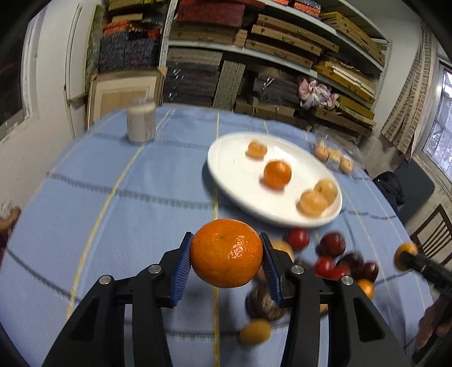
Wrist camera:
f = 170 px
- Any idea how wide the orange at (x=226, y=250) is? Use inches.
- About 1.7 inches
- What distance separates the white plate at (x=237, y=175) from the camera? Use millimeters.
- About 303 millimeters
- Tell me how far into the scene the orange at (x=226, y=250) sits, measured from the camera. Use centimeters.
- About 9.1 centimeters
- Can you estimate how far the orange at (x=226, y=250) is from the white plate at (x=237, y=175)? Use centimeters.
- About 22.2 centimeters
